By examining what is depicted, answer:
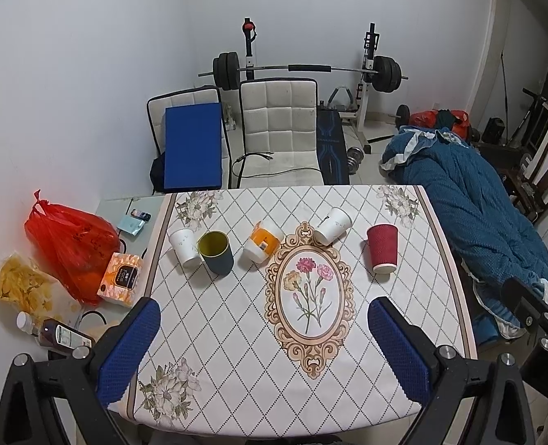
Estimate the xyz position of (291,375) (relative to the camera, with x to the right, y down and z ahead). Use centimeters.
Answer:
(4.0, 32.0, 45.9)

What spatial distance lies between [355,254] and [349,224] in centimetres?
7.9

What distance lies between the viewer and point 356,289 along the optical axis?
1.879 ft

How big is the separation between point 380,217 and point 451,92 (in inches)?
99.40

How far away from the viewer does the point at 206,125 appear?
1127mm

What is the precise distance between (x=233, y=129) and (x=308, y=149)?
1.12 meters

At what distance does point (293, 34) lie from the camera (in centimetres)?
168.3

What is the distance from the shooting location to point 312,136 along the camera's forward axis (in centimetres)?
130.5

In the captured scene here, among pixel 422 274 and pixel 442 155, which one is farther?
pixel 442 155

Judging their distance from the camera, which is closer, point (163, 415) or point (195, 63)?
point (163, 415)

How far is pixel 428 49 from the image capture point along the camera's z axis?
64.93 inches

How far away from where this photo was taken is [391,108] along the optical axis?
2267 mm

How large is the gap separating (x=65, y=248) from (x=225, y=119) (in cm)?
202.8

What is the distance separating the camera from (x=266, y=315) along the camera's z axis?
54.4 cm

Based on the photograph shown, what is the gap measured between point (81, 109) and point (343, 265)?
0.98 meters

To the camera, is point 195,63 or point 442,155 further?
point 195,63

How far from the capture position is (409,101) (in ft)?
7.11

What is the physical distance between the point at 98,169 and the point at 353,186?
0.92 m

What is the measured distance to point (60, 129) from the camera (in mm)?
532

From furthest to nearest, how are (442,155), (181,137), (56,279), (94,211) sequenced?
(442,155) > (181,137) > (94,211) > (56,279)

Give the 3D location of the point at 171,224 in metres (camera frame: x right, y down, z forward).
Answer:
(-0.306, 0.005, 0.709)

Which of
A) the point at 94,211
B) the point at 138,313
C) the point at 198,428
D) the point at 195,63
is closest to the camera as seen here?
the point at 138,313

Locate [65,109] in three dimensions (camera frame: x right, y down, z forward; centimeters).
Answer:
(-66.1, -36.4, 53.3)
